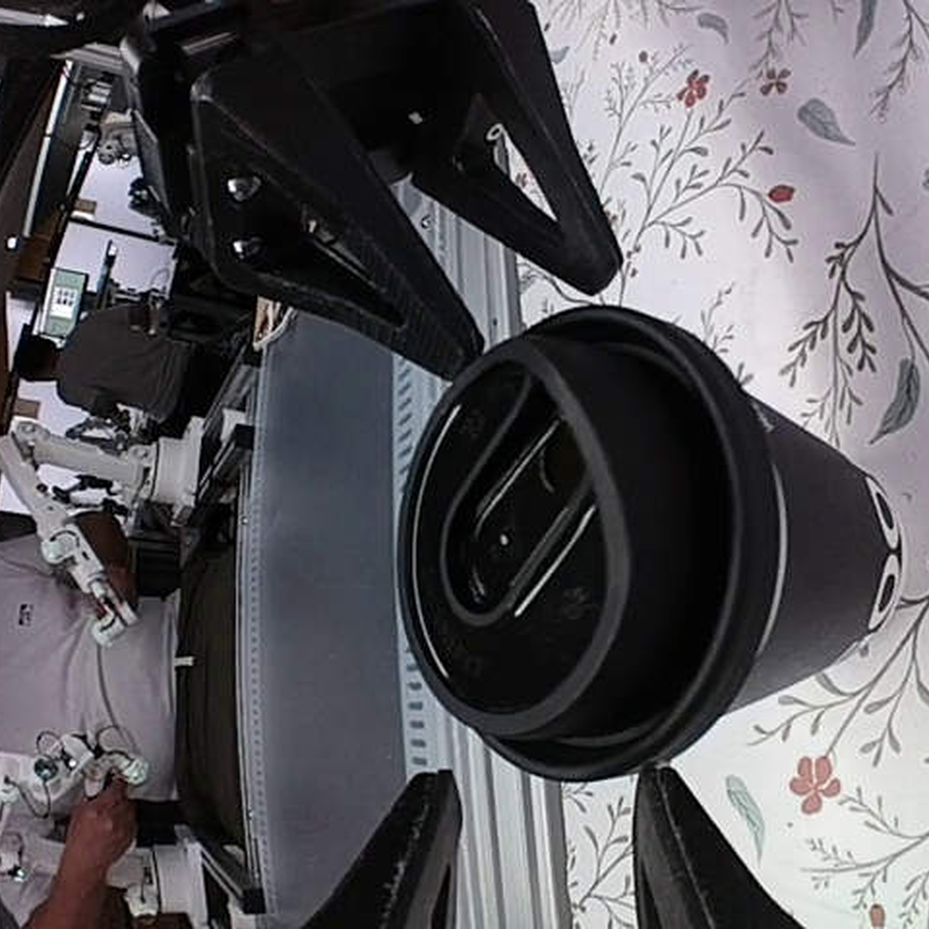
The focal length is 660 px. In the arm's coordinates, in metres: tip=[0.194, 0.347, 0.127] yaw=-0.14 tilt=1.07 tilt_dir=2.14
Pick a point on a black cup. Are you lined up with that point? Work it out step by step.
Black cup: at (639, 552)
Where the gripper would land if lowered straight down: (862, 707)
Error right in the picture ≈ 0.023 m (measured parallel to the ground, though from here the point appears left of the landing spot)
Error up in the picture ≈ 0.036 m
Picture right, in the arm's axes = (cos(yaw), sin(yaw)) = (cos(-0.14), sin(-0.14)) = (0.990, -0.140)
Picture up, in the arm's axes = (-sin(yaw), cos(yaw)) = (0.140, 0.990)
Move = error right × picture right + error up × picture up = 0.023 × (0.990, -0.140) + 0.036 × (0.140, 0.990) = (0.028, 0.032) m
Target = tip + move = (0.194, 0.347) + (0.028, 0.032) = (0.222, 0.379) m
Distance to move = √(0.028² + 0.032²) = 0.043 m
Lined up (within 0.02 m)? 0.043 ≥ 0.02, so no
